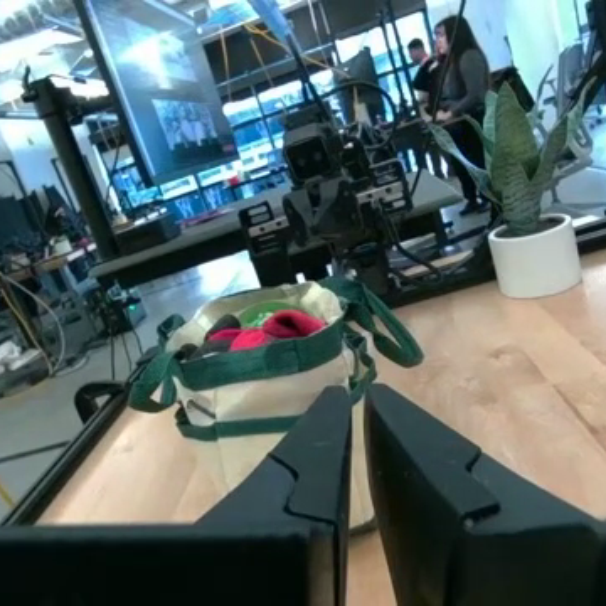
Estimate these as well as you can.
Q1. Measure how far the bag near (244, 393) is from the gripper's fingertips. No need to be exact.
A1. about 216mm

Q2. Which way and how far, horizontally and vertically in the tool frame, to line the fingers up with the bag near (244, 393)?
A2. left by 42mm / down by 100mm

